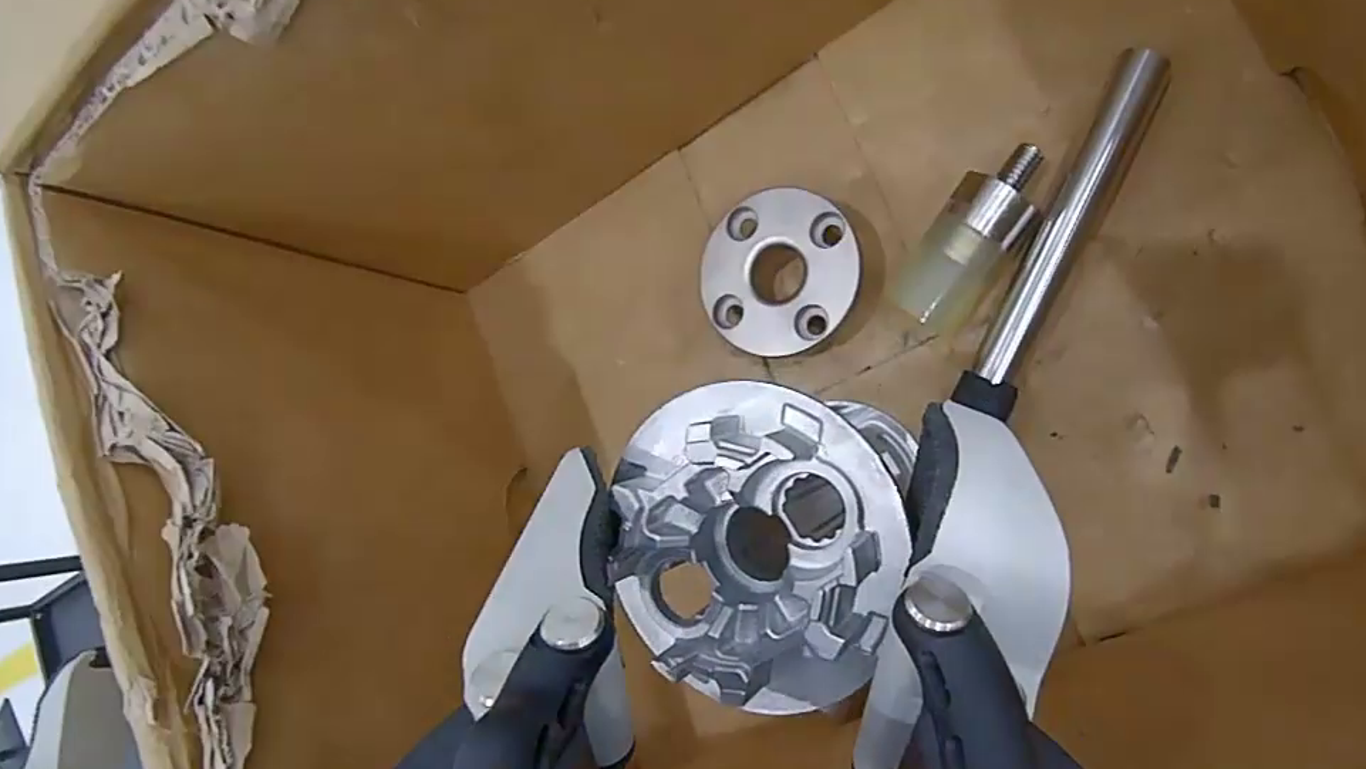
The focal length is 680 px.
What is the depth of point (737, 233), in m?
0.238
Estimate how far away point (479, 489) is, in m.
0.254
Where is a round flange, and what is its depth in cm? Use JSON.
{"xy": [785, 235], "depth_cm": 22.9}
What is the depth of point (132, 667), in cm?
14.6
